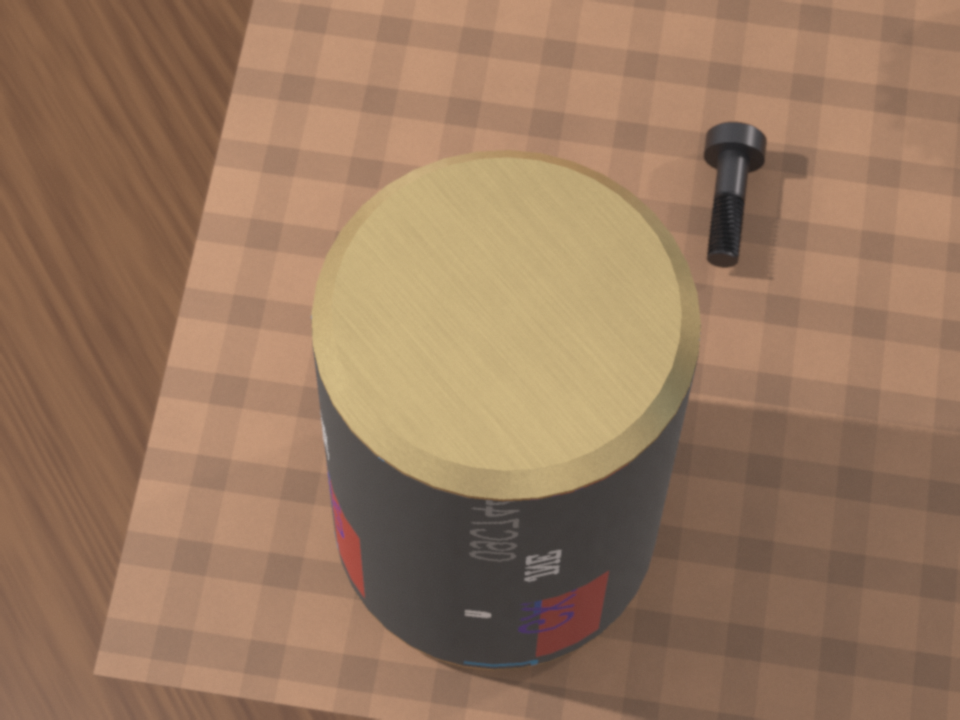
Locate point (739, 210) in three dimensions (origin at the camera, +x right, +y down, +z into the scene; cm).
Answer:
(6.3, -3.6, 56.2)

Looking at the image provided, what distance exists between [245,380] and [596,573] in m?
0.12

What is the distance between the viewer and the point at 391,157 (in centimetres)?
57.9

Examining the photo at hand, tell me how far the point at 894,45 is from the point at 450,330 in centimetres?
20.8

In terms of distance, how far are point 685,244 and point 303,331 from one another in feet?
0.32

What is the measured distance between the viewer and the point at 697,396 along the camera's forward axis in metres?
0.55

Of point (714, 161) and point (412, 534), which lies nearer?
point (412, 534)

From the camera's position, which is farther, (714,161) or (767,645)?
(714,161)

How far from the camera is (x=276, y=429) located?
1.794 feet

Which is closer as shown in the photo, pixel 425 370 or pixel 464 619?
pixel 425 370

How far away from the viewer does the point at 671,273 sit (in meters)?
0.44

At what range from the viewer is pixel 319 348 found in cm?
43.8

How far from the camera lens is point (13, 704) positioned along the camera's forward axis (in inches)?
46.92

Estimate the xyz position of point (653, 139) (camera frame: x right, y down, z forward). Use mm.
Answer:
(43, -55, 582)

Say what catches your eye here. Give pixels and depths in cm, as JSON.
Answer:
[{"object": "bolt", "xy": [733, 168], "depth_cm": 56.6}]

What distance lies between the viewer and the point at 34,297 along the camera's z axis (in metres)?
1.29

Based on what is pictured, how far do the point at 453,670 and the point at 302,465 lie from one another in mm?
61

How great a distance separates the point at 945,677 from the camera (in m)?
0.52
